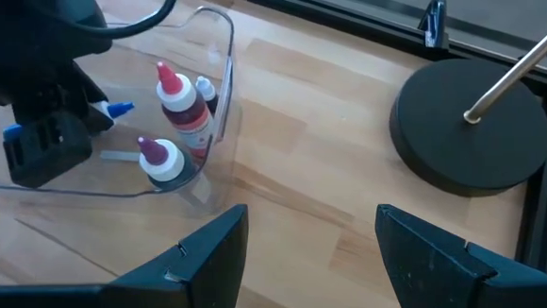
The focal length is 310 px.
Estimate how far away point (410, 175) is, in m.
0.31
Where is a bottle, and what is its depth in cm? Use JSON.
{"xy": [185, 109], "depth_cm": 20.2}
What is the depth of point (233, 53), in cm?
37.8
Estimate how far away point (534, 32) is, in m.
1.53
